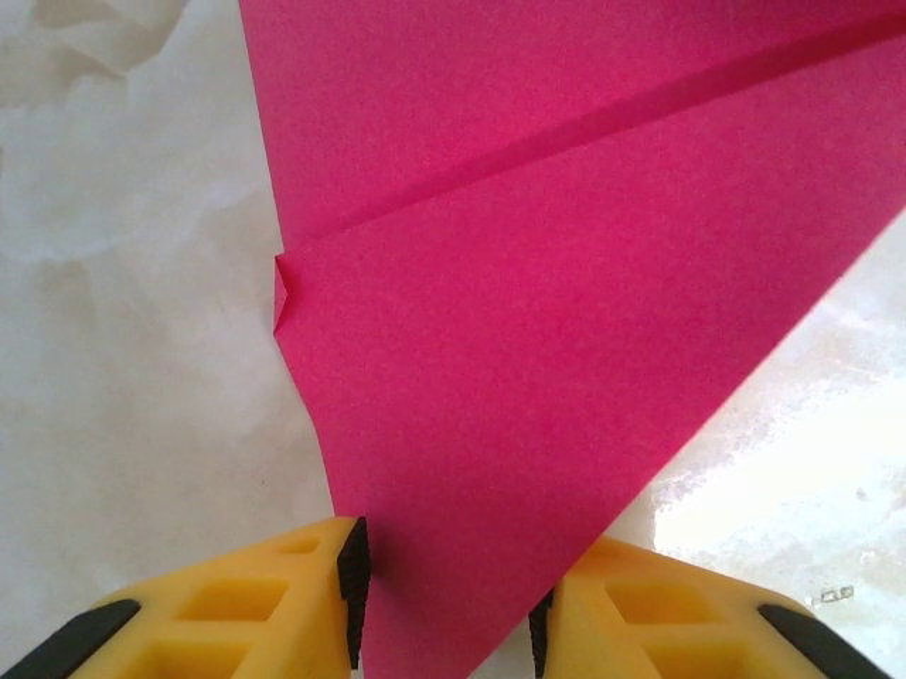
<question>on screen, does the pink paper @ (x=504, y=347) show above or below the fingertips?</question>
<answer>Above.</answer>
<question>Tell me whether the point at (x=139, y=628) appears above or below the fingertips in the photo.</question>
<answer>Below.</answer>
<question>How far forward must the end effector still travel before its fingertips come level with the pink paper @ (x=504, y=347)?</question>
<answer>Approx. 5mm.</answer>
